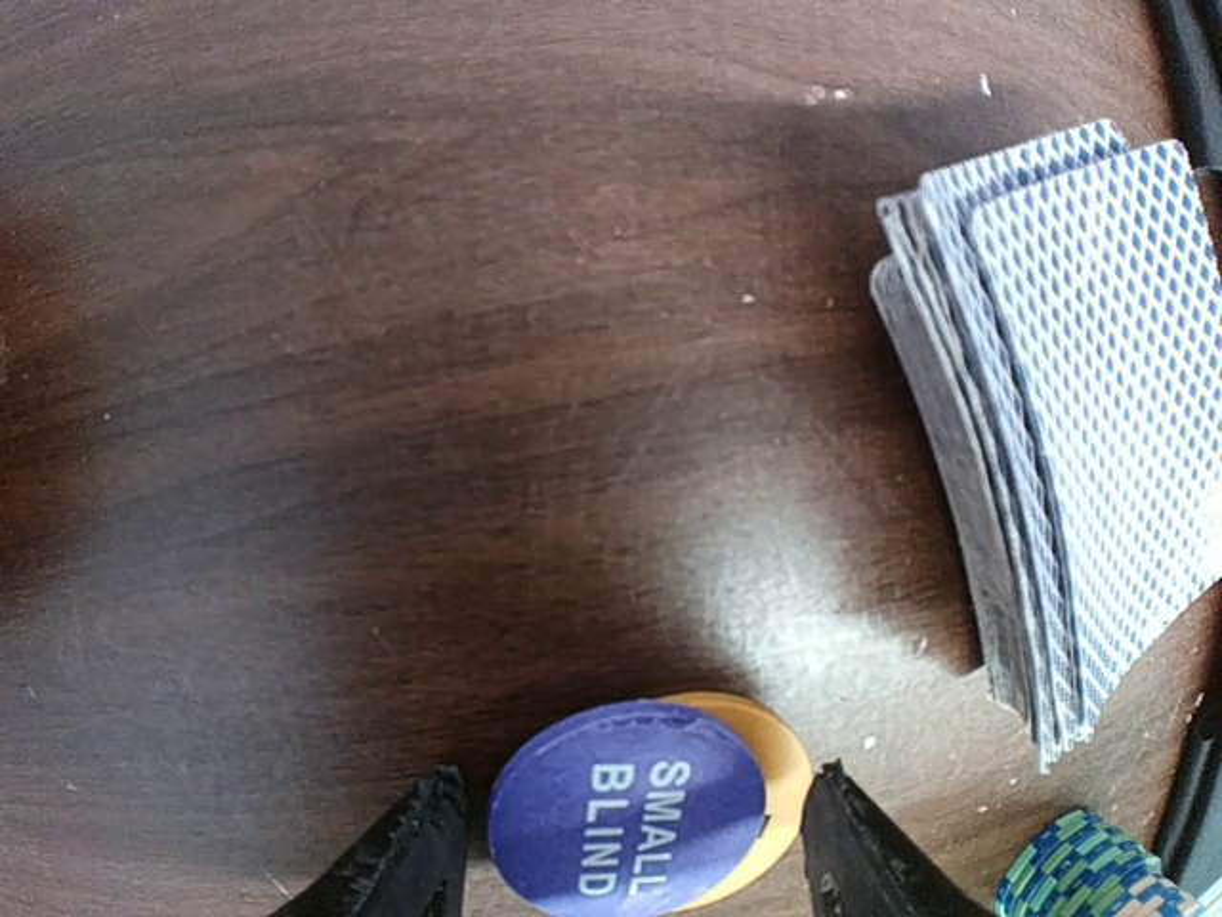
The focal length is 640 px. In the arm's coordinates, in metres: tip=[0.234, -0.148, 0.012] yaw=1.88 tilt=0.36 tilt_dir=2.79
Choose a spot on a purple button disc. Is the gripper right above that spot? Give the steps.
Purple button disc: pixel (631, 807)
Going straight down, the gripper lands at: (635, 805)
Gap right in the picture ~ -0.002 m
Gap up in the picture ~ 0.005 m
Picture right, in the arm's axes = (cos(yaw), sin(yaw)) = (cos(1.88), sin(1.88)) = (-0.304, 0.953)
Picture up, in the arm's axes = (-sin(yaw), cos(yaw)) = (-0.953, -0.304)
Move = gap right * picture right + gap up * picture up = -0.002 * (-0.304, 0.953) + 0.005 * (-0.953, -0.304) = (-0.004, -0.003) m
Goal = tip + move = (0.234, -0.148) + (-0.004, -0.003) = (0.230, -0.151) m
Length of the move = sqrt((-0.004)**2 + (-0.003)**2) = 0.005 m
Lined up (within 0.02 m)? 0.005 < 0.02, so yes
